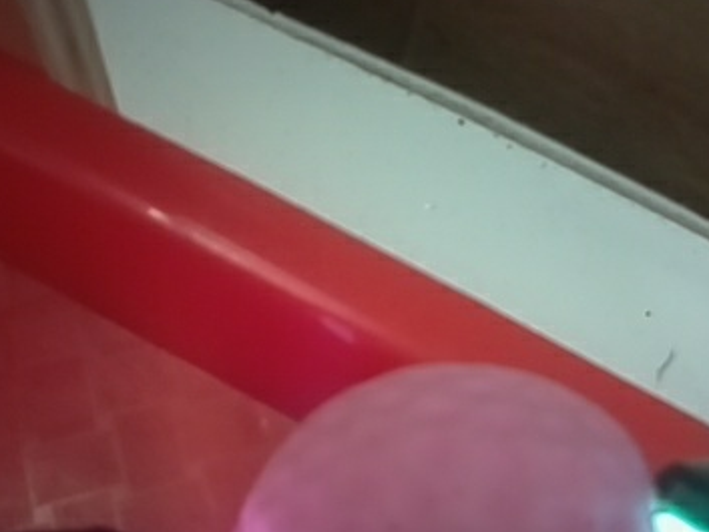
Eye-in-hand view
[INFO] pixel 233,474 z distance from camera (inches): 3
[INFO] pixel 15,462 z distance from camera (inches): 3
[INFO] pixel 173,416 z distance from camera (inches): 3
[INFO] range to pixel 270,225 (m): 0.06
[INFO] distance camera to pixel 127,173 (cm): 7
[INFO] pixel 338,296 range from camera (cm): 6
